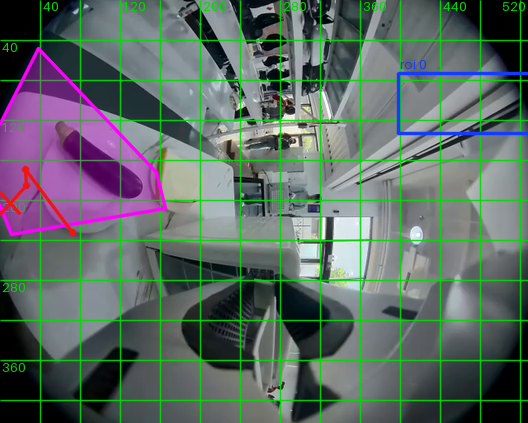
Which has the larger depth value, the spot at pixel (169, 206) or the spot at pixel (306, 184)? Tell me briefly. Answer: The spot at pixel (306, 184) sits farther back.
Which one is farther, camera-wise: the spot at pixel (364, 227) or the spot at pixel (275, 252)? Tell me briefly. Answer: The spot at pixel (364, 227) lies farther out.
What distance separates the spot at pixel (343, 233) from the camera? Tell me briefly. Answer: It's about 438 centimetres away.
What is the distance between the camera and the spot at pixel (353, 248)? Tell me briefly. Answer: The depth is 430 centimetres.
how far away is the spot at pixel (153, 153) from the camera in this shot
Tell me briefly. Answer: About 19 centimetres from the camera.
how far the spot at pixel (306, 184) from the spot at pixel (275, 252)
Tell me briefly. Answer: About 467 centimetres apart.
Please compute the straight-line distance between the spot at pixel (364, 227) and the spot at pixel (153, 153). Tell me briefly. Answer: I get 590 centimetres.
